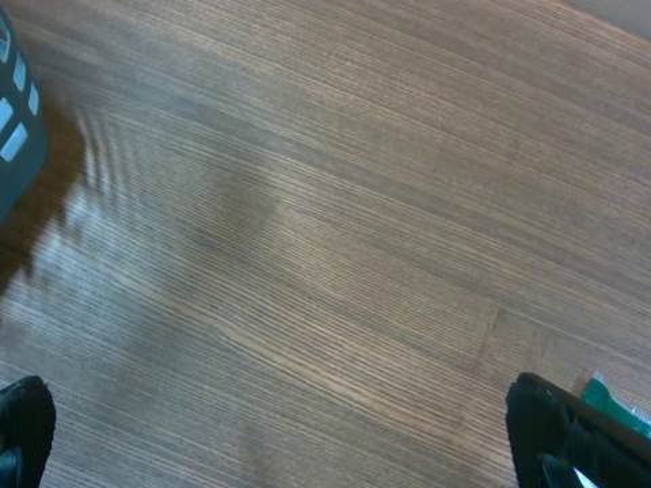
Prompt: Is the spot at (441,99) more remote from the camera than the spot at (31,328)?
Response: yes

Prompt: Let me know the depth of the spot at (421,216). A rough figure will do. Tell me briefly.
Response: Maybe 317 millimeters.

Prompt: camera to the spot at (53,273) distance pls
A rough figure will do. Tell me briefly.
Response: Close to 257 millimeters.

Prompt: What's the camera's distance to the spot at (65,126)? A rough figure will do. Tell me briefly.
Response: Estimated at 285 millimeters.

